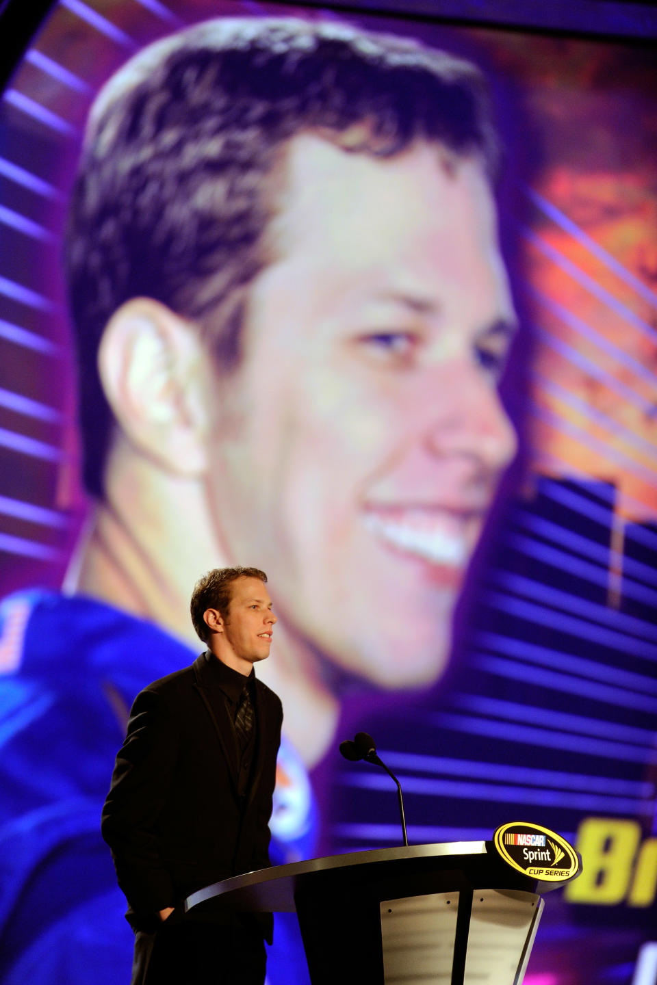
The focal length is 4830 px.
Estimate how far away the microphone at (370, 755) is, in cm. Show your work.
Edge pixels: (340, 744), (408, 843)
Real span parallel to the image plane: about 31.5 cm
Apparent span = sqrt((408 - 340)^2 + (843 - 744)^2) = 120 px
Distance = focal length * real span / apparent span = 4830 * 31.5 / 120 = 1267.9 cm
